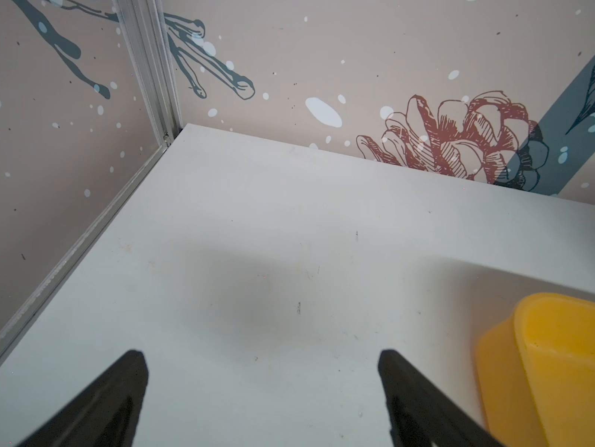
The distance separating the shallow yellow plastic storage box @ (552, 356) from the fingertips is 30.1 cm.
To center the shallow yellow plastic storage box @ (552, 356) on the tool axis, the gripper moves 26.3 cm to the right and 12.0 cm down.
